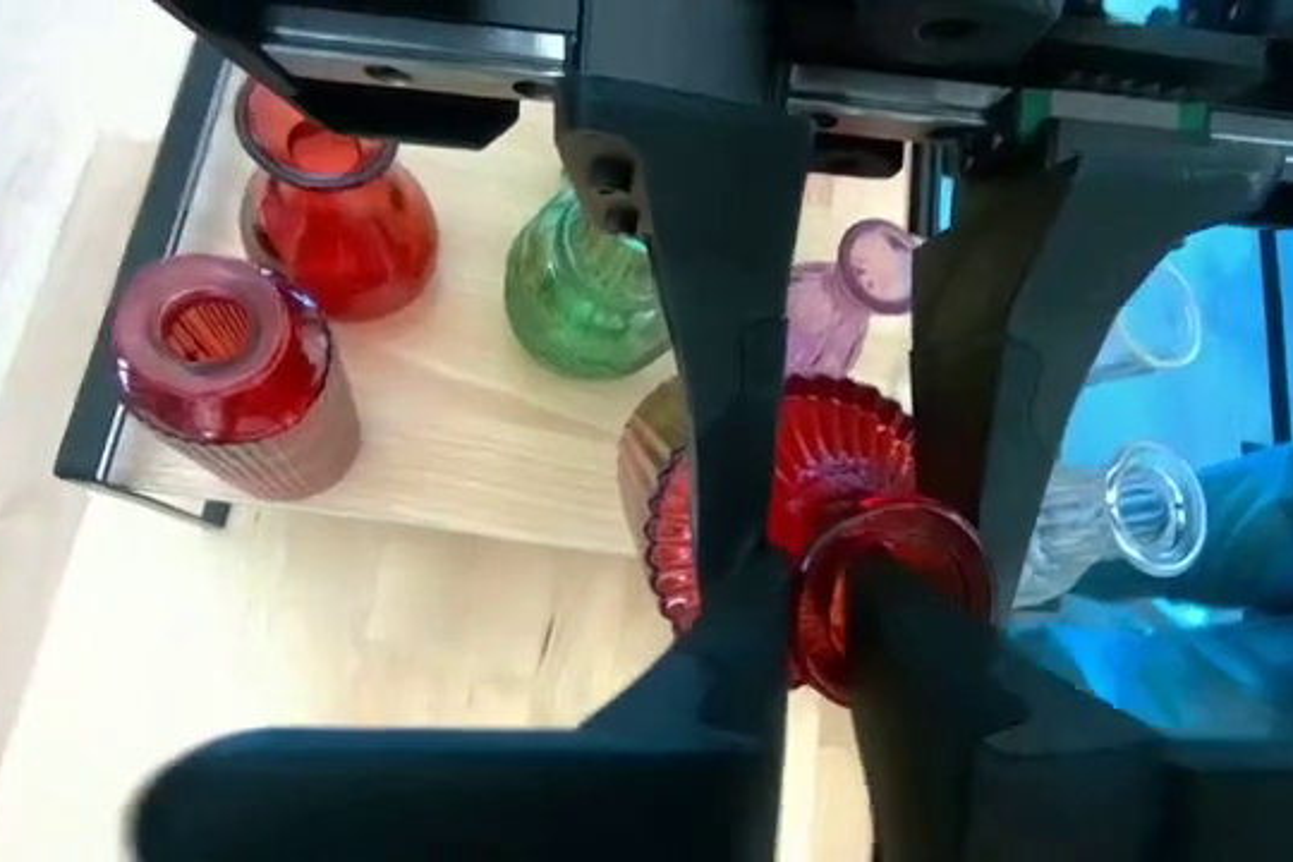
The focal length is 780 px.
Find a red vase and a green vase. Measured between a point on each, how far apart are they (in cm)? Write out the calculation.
Red vase: pixel (338, 226), depth ~ 26.4 cm
Green vase: pixel (583, 312), depth ~ 27.6 cm
Offset in the image plane ~ 8.6 cm
Depth offset = 27.6 - 26.4 = 1.2 cm
Total distance = sqrt(offset in the image plane**2 + depth offset**2) = sqrt(8.6**2 + 1.2**2) = 8.7 cm
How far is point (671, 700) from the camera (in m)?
0.062
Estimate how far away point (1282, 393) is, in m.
1.963
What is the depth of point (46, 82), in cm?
42.0
